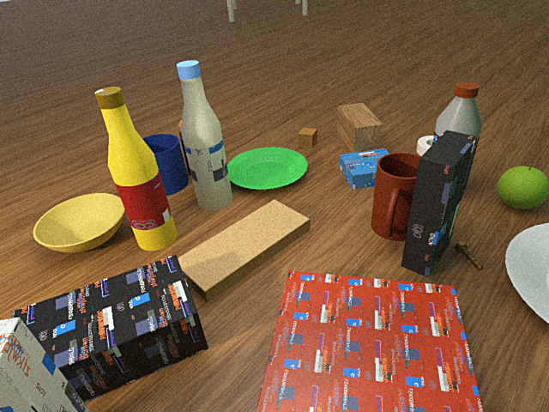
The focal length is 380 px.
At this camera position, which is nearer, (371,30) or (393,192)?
(393,192)

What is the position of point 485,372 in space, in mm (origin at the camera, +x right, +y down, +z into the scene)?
(210, 166, 377)

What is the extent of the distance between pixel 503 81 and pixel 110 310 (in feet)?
3.538

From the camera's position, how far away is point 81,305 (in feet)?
1.319

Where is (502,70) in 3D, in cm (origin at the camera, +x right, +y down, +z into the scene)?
(64.4, -38.2, 106.8)

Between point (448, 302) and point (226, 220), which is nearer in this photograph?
point (448, 302)

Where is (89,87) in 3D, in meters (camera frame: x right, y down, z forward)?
(-0.600, -0.383, 1.226)

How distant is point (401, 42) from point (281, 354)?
134.1 cm

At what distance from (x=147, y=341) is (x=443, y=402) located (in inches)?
10.94

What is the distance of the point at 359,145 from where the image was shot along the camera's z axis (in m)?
0.694

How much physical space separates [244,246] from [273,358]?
0.182m

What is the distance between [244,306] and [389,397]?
197 millimetres

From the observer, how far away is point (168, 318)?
38.1 cm

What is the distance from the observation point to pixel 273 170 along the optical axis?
2.344ft

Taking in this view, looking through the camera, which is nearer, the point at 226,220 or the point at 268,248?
the point at 268,248

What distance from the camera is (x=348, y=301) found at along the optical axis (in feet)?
1.371

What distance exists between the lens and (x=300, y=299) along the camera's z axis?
1.393 feet

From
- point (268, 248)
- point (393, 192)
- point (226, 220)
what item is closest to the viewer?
point (393, 192)

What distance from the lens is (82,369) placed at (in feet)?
1.173

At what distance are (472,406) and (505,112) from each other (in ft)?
2.426

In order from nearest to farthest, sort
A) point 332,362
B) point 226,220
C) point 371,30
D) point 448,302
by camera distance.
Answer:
point 332,362 → point 448,302 → point 226,220 → point 371,30

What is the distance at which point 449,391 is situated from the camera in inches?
13.04

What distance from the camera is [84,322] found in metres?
0.384
